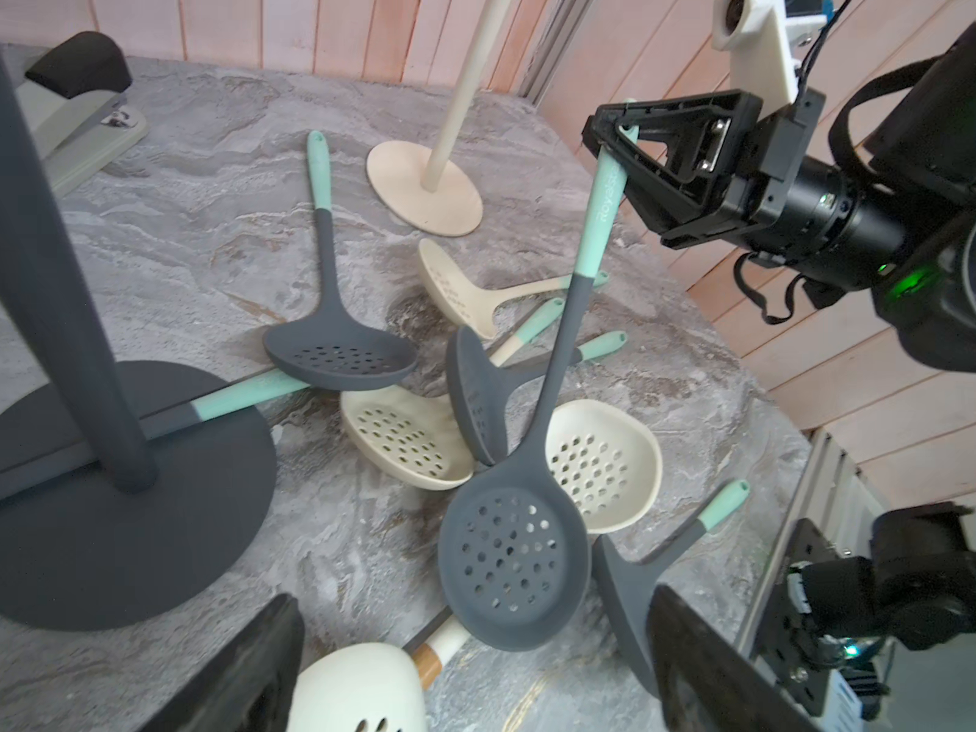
L/R offset to the dark grey rack at column 60, row 285 from the tips?
[A] 0.113 m to the left
[B] 0.113 m to the right
=> [A] 0.113 m to the left
What distance along the pointing axis separates the jaws from the dark grey rack at column 60, row 285?
[A] 0.047 m
[B] 0.097 m
=> [A] 0.047 m
Up or down, going by the wrist camera, to point the end effector at the dark grey rack at column 60, row 285?
[A] down
[B] up
=> [B] up
